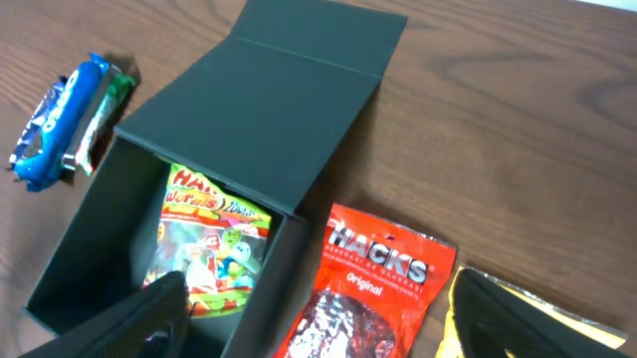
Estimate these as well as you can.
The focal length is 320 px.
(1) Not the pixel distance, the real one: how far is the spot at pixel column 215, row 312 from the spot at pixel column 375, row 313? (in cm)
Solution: 14.9
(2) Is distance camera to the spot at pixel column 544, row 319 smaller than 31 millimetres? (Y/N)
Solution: N.
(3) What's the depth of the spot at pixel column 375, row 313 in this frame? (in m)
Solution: 0.262
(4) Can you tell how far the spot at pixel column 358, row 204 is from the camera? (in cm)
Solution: 31.6
